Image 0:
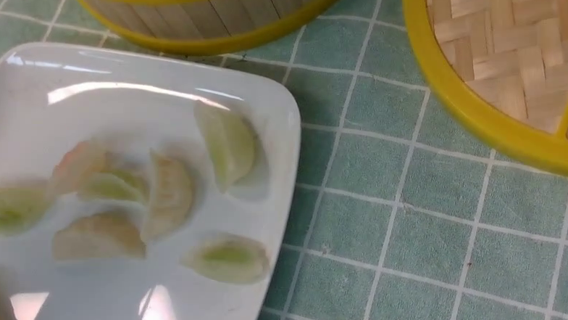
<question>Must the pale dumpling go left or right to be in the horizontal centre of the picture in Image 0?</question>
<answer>Right</answer>
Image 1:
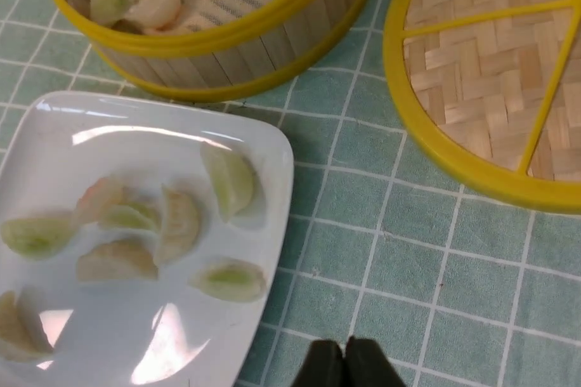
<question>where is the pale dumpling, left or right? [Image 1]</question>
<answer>Left</answer>
